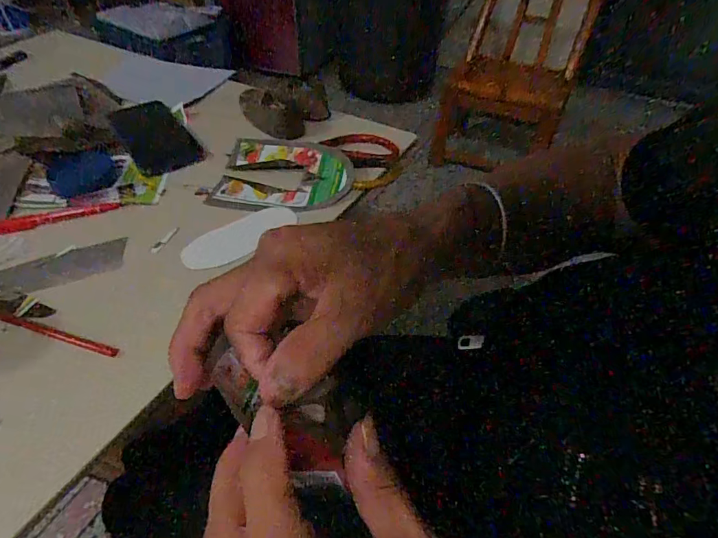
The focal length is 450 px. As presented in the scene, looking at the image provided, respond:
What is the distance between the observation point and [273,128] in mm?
607

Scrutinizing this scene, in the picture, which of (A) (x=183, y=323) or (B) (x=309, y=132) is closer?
(A) (x=183, y=323)

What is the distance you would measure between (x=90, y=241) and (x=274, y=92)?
285mm

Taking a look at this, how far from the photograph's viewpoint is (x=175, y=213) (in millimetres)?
457

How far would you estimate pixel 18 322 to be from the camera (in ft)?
1.16

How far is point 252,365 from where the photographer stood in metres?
0.21

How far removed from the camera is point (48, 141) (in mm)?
509

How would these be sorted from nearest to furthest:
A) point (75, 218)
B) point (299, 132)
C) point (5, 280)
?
1. point (5, 280)
2. point (75, 218)
3. point (299, 132)

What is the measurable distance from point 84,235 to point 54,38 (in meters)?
0.54

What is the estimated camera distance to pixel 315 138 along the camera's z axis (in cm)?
62.8

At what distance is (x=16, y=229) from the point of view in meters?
0.42

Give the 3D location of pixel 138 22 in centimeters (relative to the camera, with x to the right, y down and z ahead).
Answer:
(-29.6, -32.9, 57.6)

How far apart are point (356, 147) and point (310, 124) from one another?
0.10m

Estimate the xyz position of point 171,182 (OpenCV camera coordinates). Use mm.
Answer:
(-215, -99, 494)

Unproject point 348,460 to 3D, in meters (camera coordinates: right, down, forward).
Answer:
(-0.006, 0.086, 0.203)

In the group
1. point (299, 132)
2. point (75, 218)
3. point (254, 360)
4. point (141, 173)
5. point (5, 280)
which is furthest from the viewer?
point (299, 132)

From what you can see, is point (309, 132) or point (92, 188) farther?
point (309, 132)

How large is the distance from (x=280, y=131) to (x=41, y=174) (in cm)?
29.5

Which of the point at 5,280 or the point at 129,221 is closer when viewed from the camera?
the point at 5,280

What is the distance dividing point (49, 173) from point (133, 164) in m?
0.09

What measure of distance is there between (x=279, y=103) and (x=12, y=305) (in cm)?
37.7

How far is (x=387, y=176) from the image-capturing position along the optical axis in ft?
1.68

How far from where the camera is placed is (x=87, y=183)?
47.9 cm
